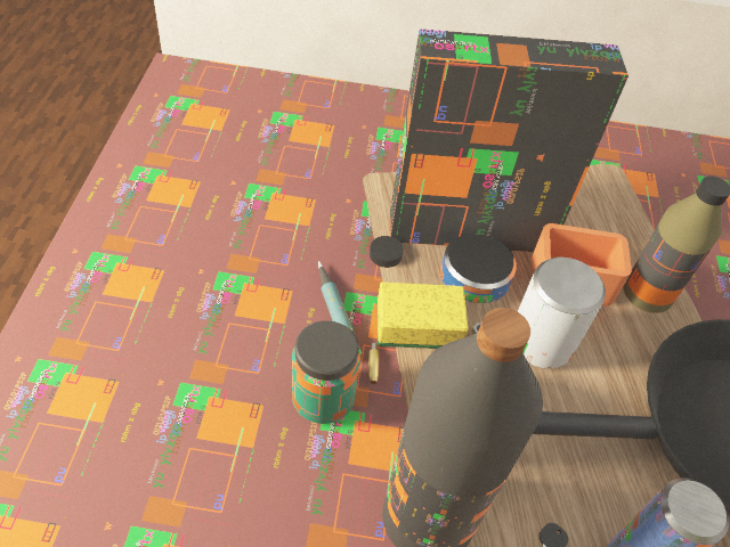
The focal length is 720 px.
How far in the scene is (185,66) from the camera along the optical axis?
1088 mm

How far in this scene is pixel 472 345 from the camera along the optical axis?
0.460 meters

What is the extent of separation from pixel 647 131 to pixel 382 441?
2.155 ft

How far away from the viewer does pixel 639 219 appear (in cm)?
95.9

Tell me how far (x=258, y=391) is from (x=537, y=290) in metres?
0.305

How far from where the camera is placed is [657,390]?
776 mm

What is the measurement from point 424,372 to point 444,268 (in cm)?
35.8

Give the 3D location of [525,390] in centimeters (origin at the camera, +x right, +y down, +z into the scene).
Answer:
(10.4, 7.6, 46.8)

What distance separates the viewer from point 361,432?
0.731 meters

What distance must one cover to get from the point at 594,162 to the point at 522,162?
0.283 m

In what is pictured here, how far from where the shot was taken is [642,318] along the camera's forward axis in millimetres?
854

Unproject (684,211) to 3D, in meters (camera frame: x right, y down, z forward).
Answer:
(0.336, -0.065, 0.763)

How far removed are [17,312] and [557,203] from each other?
2.026 feet

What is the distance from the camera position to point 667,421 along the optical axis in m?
0.764

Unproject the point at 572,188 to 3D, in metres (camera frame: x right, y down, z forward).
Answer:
(0.234, -0.096, 0.820)

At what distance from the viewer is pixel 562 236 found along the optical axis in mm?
865

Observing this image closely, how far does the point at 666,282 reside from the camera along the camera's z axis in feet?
2.680
